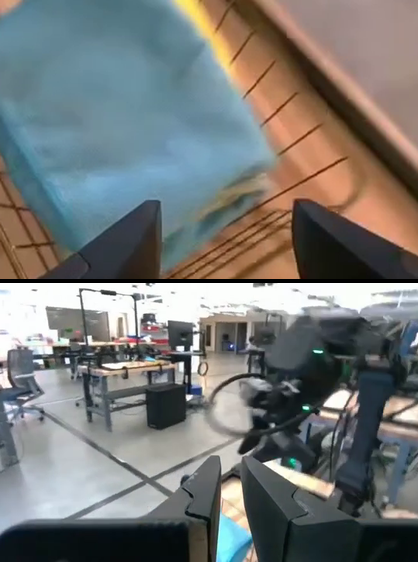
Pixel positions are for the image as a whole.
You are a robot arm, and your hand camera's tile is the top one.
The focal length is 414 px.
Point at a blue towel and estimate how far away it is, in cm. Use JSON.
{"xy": [107, 119], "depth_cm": 26.9}
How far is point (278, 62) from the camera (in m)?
0.427
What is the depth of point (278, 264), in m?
0.369
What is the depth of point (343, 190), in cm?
39.8
